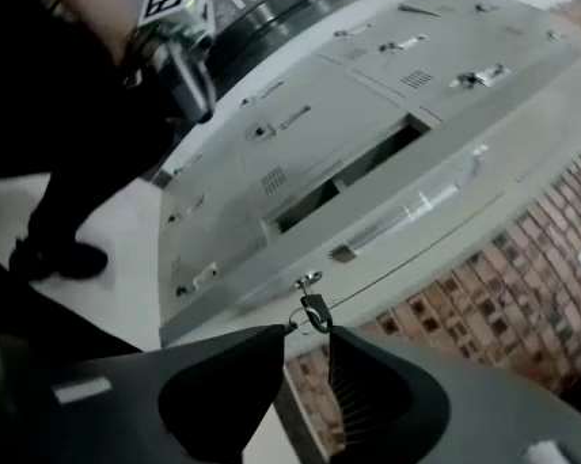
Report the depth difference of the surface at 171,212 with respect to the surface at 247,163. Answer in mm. 201
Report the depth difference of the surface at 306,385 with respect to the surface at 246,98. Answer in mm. -118
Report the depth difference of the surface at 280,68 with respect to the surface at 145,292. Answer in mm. 119
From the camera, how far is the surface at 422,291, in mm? 557
